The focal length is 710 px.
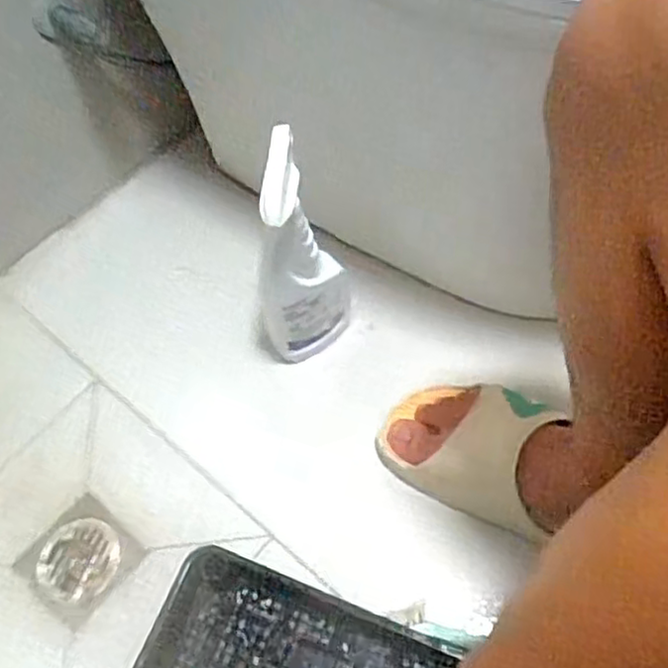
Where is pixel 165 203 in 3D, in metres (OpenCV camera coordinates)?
(-0.212, -0.163, 0.883)

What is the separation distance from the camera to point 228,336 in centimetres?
81.6

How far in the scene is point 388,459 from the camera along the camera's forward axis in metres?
0.70

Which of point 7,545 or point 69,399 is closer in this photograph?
point 7,545

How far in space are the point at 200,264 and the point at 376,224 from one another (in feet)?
0.75

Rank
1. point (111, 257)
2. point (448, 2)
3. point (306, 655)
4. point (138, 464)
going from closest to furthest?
point (448, 2)
point (306, 655)
point (138, 464)
point (111, 257)

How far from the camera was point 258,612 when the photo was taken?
1.966 ft

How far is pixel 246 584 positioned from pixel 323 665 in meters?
0.09

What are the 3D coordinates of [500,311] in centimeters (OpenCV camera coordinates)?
(18.7, -2.5, 79.6)

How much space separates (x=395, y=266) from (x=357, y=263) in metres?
0.05

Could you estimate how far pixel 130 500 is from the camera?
2.372ft

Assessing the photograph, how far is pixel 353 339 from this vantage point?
79.6 centimetres

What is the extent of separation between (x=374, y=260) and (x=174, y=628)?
454 mm

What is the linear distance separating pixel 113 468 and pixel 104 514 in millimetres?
48

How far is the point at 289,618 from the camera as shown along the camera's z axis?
0.60 m

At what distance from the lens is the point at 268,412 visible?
772 millimetres

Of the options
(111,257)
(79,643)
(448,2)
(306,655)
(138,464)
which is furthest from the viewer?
(111,257)

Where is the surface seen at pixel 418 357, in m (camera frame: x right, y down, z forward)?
(0.095, 0.026, 0.790)

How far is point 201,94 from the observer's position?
2.618ft

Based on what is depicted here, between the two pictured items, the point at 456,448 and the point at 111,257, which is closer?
the point at 456,448

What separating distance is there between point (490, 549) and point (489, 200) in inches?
13.07

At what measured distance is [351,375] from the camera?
78.7 cm

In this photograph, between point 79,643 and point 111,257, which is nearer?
point 79,643
